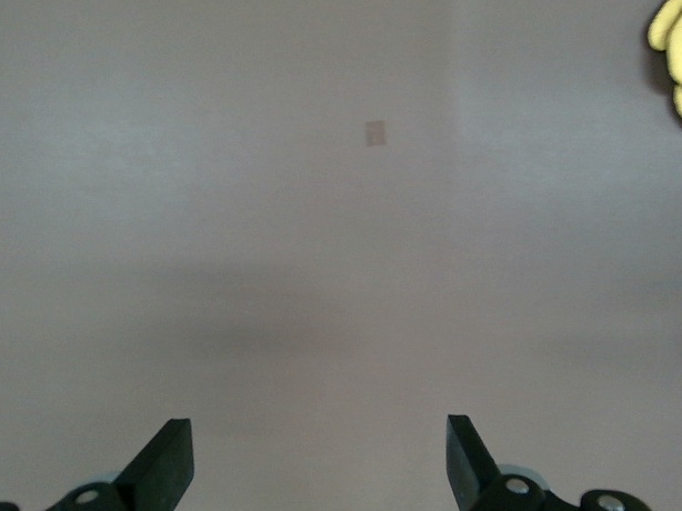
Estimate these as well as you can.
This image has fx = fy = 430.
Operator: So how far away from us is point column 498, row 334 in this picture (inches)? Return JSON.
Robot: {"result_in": 21.7}
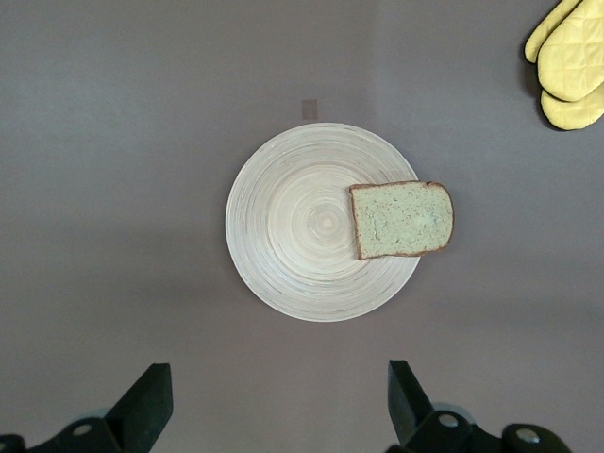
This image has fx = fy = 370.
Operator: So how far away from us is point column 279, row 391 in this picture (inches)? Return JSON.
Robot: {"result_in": 24.6}
